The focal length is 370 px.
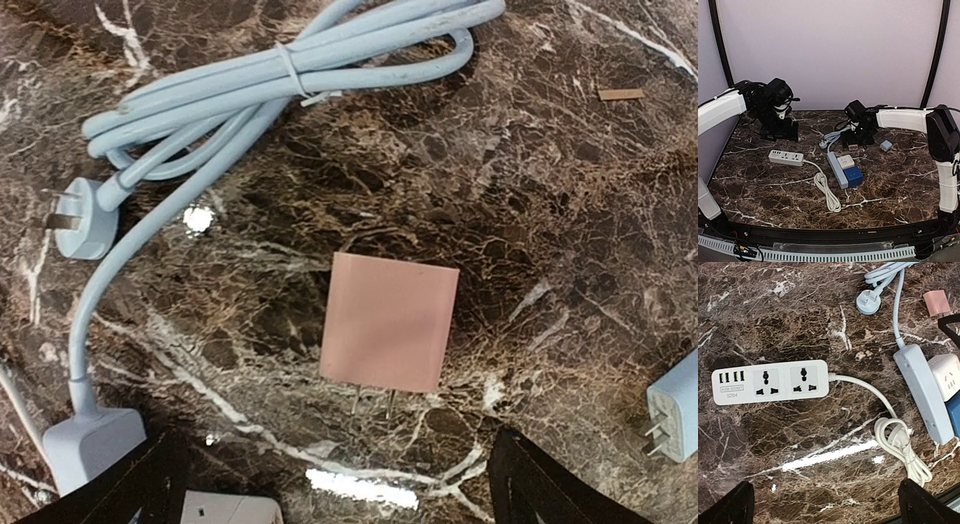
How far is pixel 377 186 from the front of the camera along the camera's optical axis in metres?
0.142

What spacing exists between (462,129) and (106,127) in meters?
0.139

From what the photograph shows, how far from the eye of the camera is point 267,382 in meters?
0.147

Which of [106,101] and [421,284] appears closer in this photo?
[421,284]

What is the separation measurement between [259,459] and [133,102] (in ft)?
0.504

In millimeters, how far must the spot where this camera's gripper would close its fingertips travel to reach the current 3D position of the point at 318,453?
60

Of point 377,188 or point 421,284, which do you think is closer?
point 421,284

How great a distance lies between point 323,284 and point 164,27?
0.508 feet

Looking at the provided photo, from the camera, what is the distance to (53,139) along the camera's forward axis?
0.159 meters

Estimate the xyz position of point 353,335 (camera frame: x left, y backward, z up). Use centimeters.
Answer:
(-0.5, -11.8, -2.3)

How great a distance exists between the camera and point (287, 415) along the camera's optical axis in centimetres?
14.6

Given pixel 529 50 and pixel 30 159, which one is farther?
pixel 30 159

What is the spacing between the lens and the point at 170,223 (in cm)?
15.1

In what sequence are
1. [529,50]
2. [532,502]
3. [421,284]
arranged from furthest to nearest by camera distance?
[529,50]
[421,284]
[532,502]

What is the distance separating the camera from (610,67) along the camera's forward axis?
0.131 metres

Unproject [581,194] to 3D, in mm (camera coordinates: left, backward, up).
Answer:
(-103, -134, 29)

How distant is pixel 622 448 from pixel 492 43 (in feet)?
0.660

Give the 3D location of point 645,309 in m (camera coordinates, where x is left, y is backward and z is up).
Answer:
(-0.141, -0.130, -0.021)

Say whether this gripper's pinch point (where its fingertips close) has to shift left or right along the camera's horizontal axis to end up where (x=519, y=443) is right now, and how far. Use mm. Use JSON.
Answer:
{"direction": "right", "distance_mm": 45}

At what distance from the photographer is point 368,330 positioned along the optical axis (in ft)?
0.384

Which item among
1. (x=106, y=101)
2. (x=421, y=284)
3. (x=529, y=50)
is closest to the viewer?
(x=421, y=284)

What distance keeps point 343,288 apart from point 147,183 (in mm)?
104

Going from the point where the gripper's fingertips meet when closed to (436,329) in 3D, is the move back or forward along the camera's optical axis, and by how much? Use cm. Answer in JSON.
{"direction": "forward", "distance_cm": 2.2}

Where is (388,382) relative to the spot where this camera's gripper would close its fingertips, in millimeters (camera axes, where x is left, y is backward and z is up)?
(-16, -22, 13)

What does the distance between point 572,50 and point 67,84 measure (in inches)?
10.50

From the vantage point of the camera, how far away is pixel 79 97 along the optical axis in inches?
6.19

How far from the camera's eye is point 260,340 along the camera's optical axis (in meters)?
0.147
